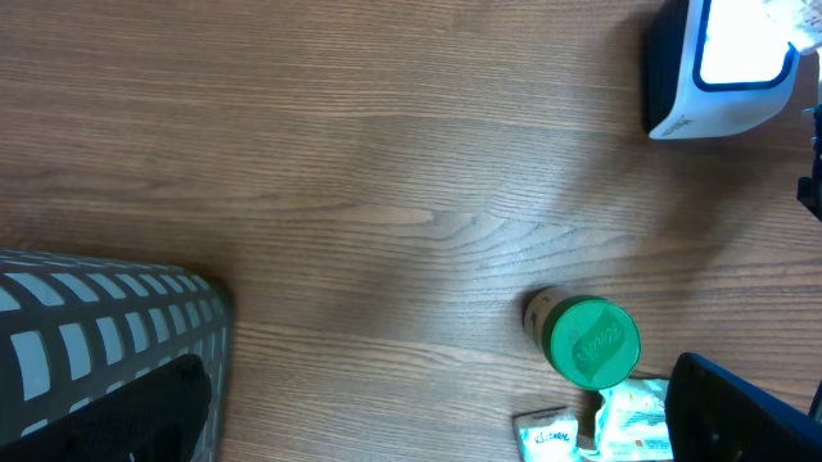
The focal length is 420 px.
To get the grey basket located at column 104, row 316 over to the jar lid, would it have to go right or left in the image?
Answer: Right
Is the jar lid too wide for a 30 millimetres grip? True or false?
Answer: True
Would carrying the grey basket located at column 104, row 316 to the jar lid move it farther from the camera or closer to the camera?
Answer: Farther
